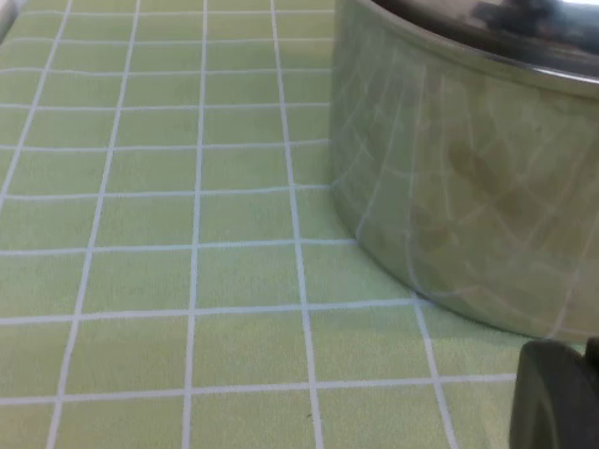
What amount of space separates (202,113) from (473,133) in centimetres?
22.7

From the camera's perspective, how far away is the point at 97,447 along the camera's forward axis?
0.897ft

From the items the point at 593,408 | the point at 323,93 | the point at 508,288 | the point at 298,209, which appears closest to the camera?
the point at 593,408

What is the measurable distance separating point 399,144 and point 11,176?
222 mm

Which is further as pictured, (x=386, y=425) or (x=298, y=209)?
(x=298, y=209)

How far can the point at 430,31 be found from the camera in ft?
0.823

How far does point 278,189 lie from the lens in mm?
392

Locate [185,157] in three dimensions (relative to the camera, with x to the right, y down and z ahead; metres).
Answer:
(-0.064, -0.038, 0.414)

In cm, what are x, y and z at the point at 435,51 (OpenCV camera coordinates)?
(4.6, -5.9, 25.2)

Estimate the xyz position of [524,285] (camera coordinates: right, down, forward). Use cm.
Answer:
(8.8, 2.4, 29.5)

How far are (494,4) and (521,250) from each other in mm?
94

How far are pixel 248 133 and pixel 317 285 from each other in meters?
0.131

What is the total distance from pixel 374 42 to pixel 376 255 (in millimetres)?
105

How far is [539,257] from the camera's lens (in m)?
0.283

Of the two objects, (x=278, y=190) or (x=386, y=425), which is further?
(x=278, y=190)

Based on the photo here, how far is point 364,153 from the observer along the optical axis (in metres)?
0.318

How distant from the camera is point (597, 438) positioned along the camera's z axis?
8.3cm

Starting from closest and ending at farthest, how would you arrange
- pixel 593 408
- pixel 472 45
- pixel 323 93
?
1. pixel 593 408
2. pixel 472 45
3. pixel 323 93

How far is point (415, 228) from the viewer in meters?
0.309

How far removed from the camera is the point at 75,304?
0.327 meters

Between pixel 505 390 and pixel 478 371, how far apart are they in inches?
0.50

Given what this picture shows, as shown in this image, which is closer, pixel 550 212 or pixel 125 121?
pixel 550 212

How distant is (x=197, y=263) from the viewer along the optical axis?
348 millimetres
